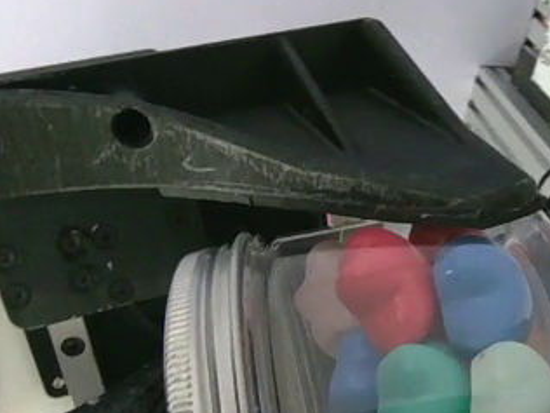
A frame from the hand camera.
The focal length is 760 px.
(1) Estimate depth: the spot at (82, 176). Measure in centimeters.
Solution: 16.8
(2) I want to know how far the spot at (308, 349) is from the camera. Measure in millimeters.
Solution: 115
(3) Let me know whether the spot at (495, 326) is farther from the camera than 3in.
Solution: yes
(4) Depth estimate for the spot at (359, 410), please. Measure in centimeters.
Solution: 11.0
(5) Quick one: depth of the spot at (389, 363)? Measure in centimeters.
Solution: 11.4
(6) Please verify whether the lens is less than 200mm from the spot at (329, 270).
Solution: yes
